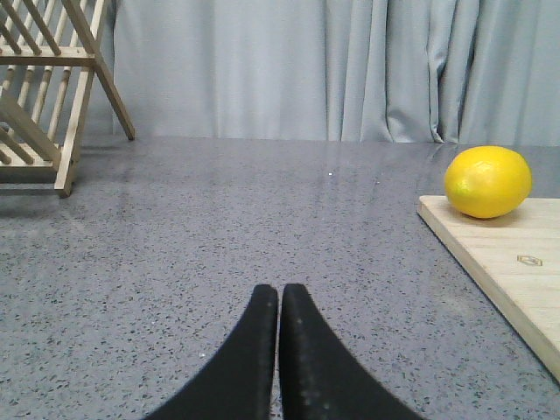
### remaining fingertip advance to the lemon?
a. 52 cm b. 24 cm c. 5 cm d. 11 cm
b. 24 cm

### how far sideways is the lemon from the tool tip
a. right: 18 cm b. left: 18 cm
a. right: 18 cm

